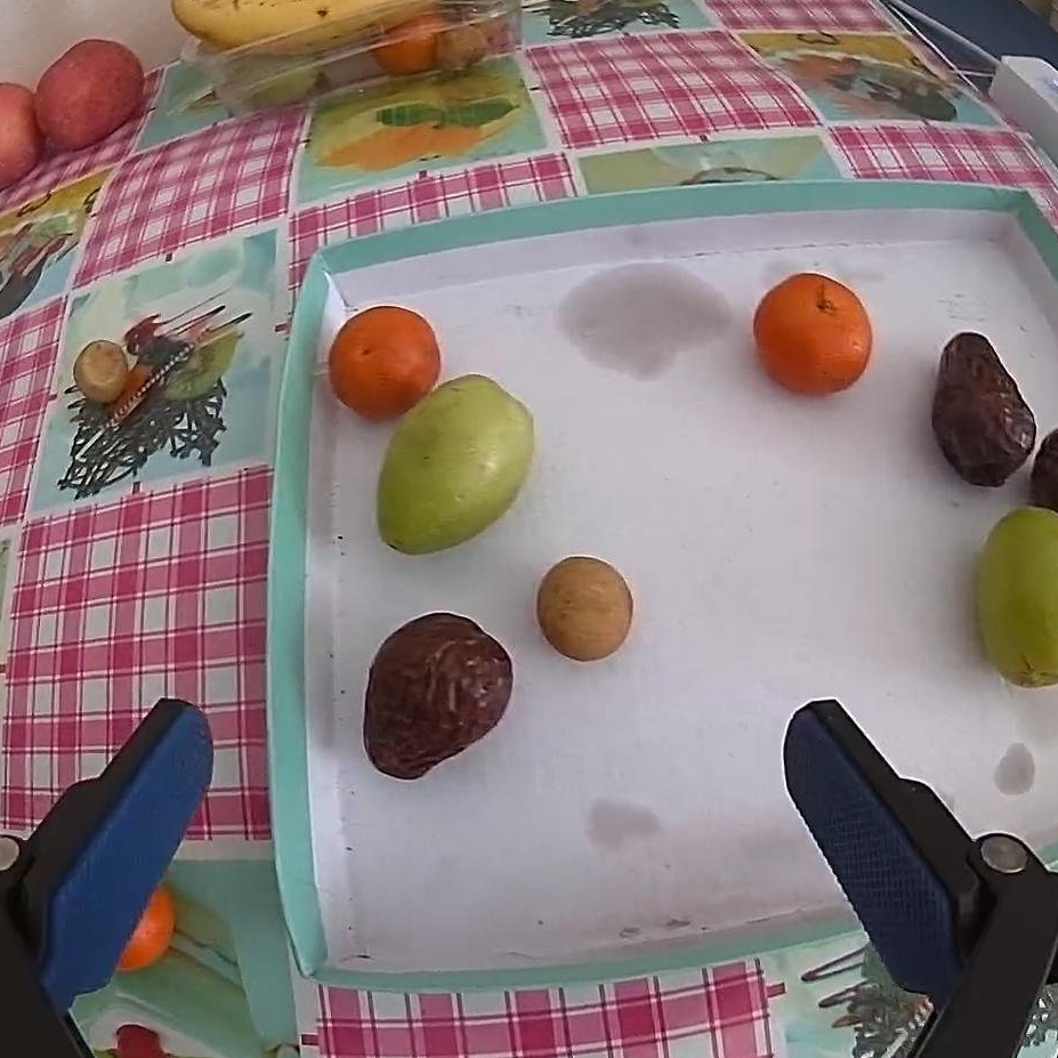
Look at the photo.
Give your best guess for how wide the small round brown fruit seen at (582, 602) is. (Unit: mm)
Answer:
24 mm.
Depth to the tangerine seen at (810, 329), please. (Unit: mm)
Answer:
189 mm.
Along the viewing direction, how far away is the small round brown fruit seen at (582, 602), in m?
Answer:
0.172 m.
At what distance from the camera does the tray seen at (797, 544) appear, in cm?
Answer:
19.1 cm.
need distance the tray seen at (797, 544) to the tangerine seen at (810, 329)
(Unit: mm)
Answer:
64 mm.
